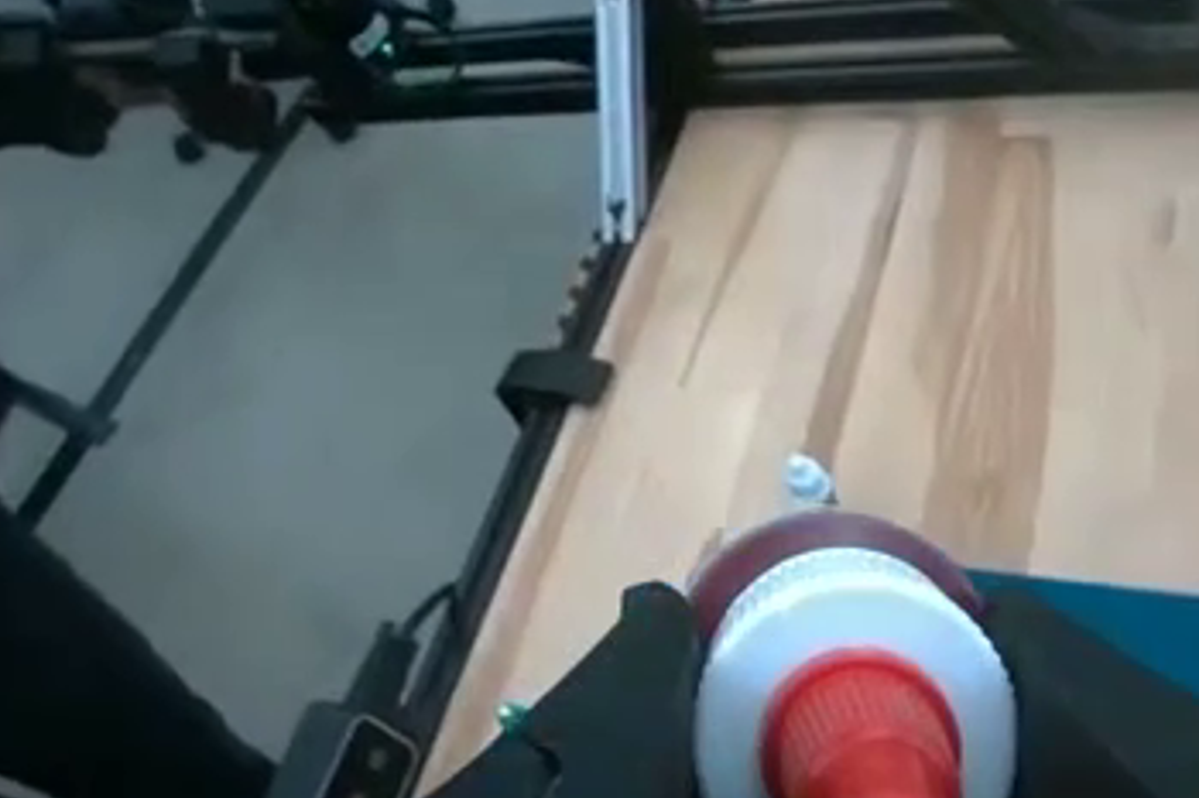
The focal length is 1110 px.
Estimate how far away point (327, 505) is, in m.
1.755
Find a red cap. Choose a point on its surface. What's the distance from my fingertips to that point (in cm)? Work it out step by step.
Where the fingertips would meet: pixel (839, 627), depth: about 10.9 cm
Red cap: pixel (858, 720), depth: about 8.0 cm
Forward = object depth - fingertip depth = 8.0 - 10.9 = -2.9 cm
Right of the fingertips: about -0.1 cm
Down from the fingertips: about 0.2 cm
Straight-line distance = sqrt(forward^2 + right^2 + down^2) = sqrt((-2.9)^2 + (-0.1)^2 + 0.2^2) = 2.9 cm
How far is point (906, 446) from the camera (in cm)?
49.2
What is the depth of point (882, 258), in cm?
56.0
